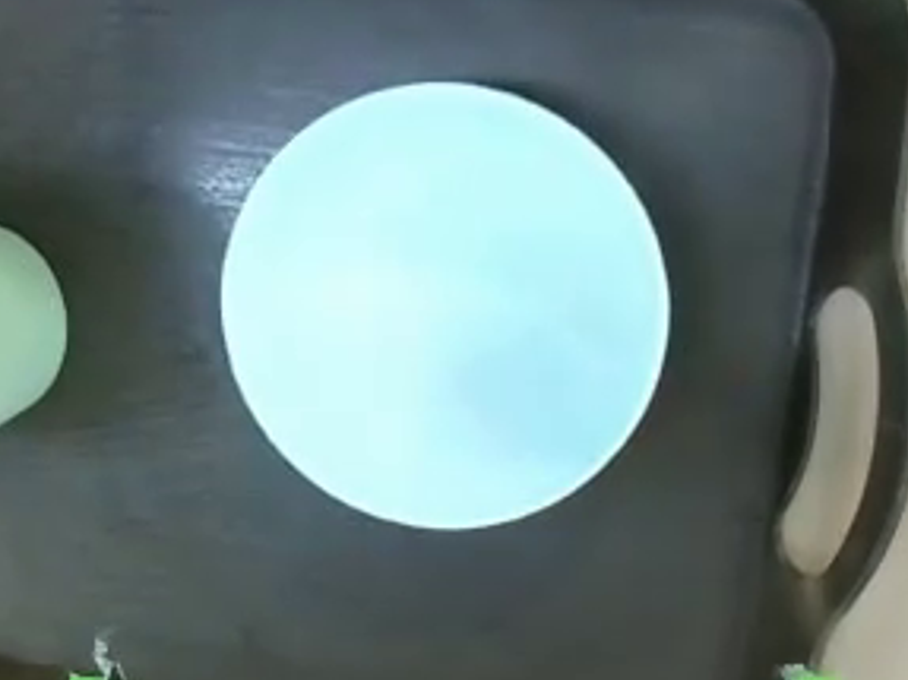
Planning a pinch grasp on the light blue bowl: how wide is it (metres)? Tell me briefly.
0.113m, roughly.
